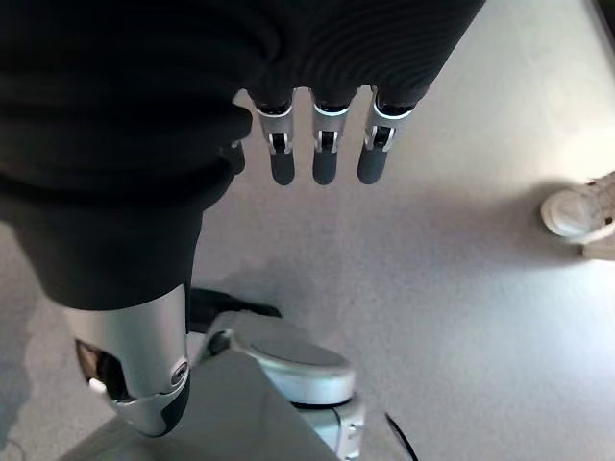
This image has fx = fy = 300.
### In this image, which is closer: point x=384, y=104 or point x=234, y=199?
Point x=384, y=104

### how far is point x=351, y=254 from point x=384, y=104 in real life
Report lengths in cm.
Around 49.2 cm

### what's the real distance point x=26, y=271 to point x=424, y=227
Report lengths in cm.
Around 71.8 cm

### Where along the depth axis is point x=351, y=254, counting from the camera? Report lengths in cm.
Around 59.8 cm

